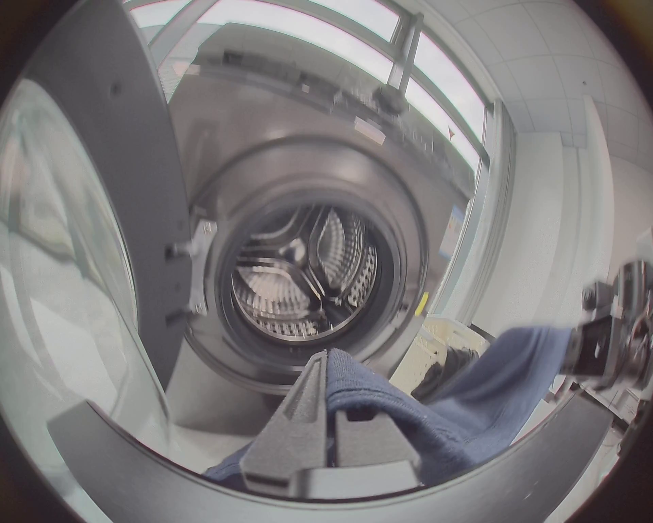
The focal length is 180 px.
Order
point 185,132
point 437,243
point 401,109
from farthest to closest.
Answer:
point 437,243 → point 401,109 → point 185,132

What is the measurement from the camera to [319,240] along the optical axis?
555mm

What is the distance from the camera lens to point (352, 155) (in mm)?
232

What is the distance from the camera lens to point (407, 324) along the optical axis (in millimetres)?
374

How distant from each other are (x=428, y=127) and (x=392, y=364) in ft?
1.774

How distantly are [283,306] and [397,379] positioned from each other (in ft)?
1.814

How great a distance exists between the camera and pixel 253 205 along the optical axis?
0.694 ft

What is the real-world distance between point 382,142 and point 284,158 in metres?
0.149

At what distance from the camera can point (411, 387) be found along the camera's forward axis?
1.806 ft

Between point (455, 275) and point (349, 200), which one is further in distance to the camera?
point (455, 275)

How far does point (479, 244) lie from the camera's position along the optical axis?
141.0cm

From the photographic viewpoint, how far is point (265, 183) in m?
0.210

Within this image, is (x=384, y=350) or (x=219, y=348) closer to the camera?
(x=219, y=348)

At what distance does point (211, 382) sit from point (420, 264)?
46.6cm

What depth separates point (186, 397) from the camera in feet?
0.778

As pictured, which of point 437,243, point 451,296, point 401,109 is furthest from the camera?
point 451,296

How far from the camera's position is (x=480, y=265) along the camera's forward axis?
4.660ft

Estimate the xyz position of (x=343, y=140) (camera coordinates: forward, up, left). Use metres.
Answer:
(0.219, 0.168, -0.023)

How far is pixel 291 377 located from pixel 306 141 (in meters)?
0.401

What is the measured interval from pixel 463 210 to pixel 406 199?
0.191 m

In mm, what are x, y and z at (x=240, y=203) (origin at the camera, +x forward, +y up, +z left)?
(207, 73, 111)

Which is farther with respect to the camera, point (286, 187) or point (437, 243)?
point (437, 243)

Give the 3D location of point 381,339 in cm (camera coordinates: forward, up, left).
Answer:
(36.2, -17.4, -12.0)
